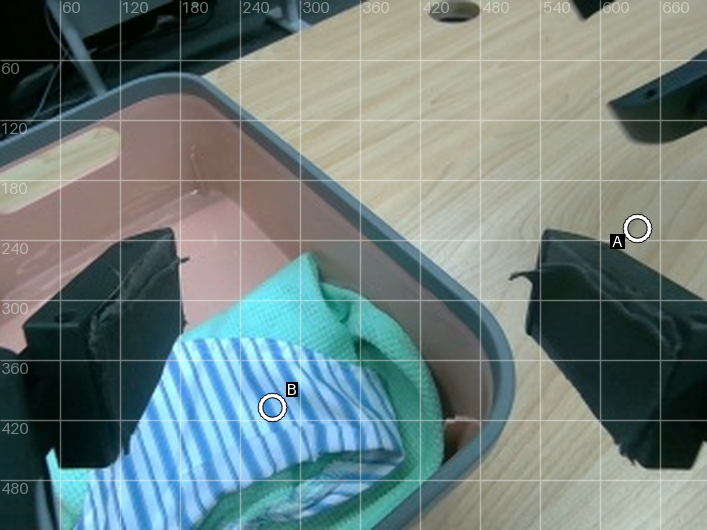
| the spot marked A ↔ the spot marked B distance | 24 centimetres. |
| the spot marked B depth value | 21 centimetres. |
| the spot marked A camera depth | 30 centimetres. |
